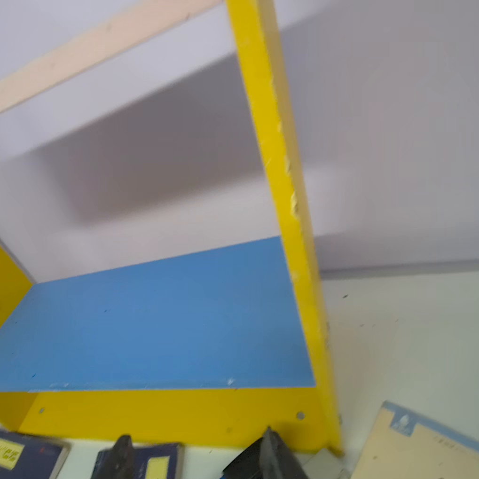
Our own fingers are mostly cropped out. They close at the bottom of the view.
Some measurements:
Estimate the left/right move needed to align the gripper with the navy book at <157, 459>.
A. 48 mm right B. 48 mm left
B
Do the fingers need to come up or go down in the wrist cam's view to aim at the navy book at <157, 459>?
A. up B. down
B
